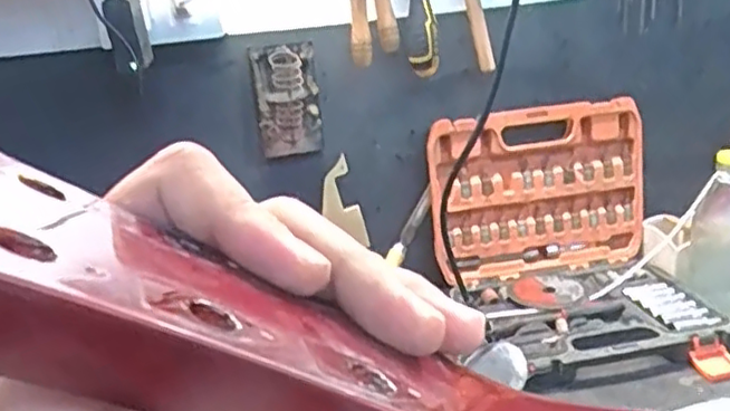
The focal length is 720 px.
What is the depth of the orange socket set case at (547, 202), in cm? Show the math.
Endpoints: (429, 187), (644, 187)
Physical size ≈ 24.5 cm
Size in the image = 644 - 429 = 215 px
Distance = focal length × physical size / size in the image = 720 × 24.5 / 215 = 82.0 cm
